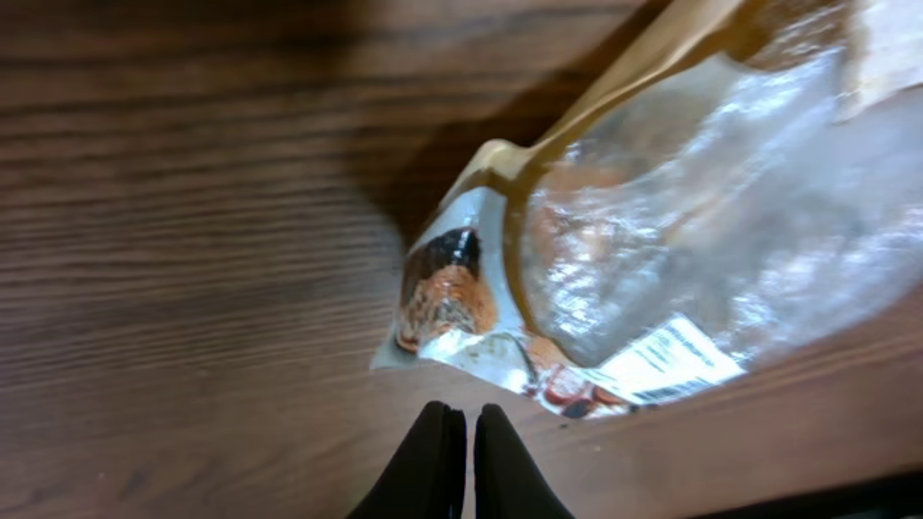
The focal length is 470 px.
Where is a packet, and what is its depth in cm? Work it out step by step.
Pixel: (645, 251)
Opposite edges: (647, 32), (647, 405)
Size in pixels = 405 - 32 = 373 px
Real size ≈ 9.6 cm
Distance = focal length * real size / size in pixels = 470 * 9.6 / 373 = 12.1 cm
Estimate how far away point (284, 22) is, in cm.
9.8
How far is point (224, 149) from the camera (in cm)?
11.3
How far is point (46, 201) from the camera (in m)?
0.114
